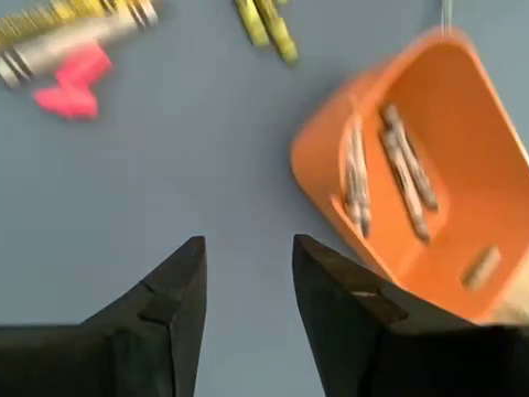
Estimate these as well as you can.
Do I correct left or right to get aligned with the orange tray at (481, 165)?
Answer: right
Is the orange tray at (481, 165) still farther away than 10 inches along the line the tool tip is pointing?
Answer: no
